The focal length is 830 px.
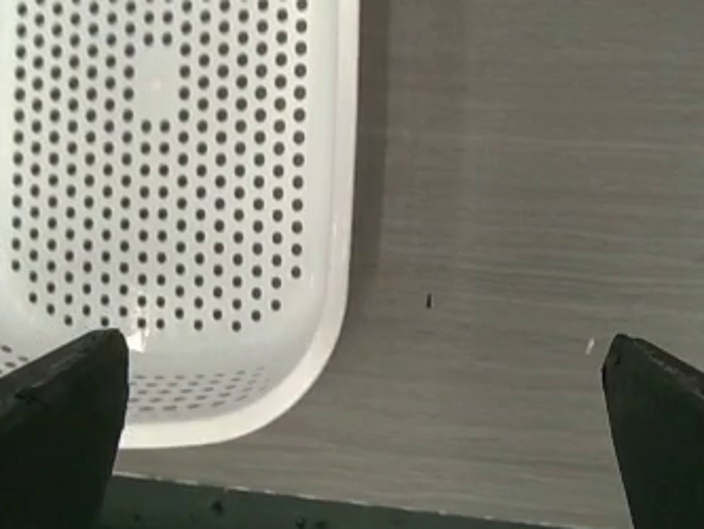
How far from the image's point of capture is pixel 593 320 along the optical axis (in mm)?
428

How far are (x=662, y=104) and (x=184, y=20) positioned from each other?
10.20 inches

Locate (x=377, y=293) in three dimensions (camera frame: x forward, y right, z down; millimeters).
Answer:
(444, 14, 15)

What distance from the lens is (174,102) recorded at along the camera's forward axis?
0.454 metres

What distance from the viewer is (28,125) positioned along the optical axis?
0.466 metres

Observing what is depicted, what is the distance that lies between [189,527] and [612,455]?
237 mm

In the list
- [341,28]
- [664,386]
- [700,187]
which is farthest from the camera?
[700,187]

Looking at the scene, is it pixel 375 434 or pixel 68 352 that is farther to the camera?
pixel 375 434

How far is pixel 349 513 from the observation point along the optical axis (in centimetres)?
45.7

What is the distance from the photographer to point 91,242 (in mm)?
462

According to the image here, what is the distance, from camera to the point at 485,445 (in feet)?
1.431

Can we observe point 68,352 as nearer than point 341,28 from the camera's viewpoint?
Yes

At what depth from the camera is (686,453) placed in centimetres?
11.2

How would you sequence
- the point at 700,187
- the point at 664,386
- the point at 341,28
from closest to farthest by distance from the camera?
the point at 664,386 → the point at 341,28 → the point at 700,187

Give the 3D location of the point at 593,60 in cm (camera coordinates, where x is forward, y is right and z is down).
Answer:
(42.8, 12.6, -10.7)

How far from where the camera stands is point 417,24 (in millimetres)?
441

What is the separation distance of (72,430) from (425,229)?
0.328 metres

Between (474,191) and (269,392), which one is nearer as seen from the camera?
(269,392)

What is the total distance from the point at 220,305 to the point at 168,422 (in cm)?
9.4

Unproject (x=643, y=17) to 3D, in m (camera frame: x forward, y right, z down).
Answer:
(0.424, 0.152, -0.128)

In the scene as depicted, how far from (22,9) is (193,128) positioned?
12.5 centimetres

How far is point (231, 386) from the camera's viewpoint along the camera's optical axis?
1.354ft

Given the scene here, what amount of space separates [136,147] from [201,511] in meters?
0.207
